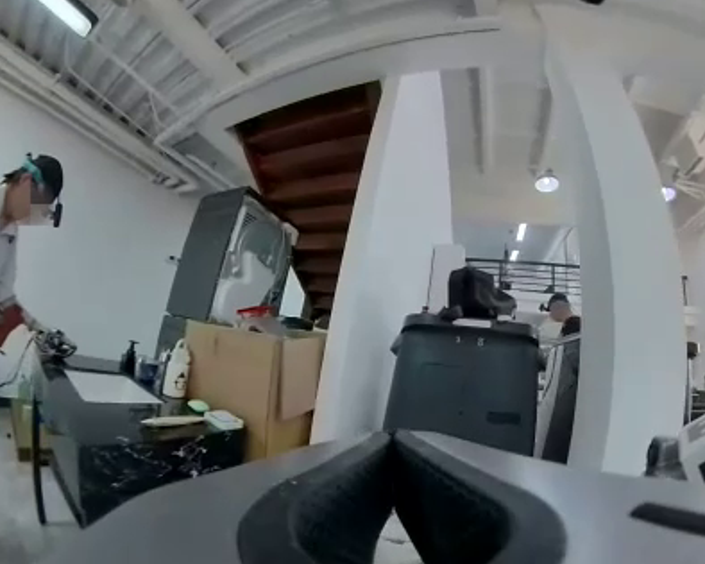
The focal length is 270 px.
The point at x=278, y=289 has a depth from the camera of 1.84 m.
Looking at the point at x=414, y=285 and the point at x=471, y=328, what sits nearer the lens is the point at x=471, y=328.
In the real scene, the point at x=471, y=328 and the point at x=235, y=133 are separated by 2.33 m, point to point.
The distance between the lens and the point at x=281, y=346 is 0.80 m.
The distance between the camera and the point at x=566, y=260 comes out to 4.77 m.
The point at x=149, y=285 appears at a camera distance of 2.65 m.
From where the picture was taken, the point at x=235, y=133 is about 2.08 m away.
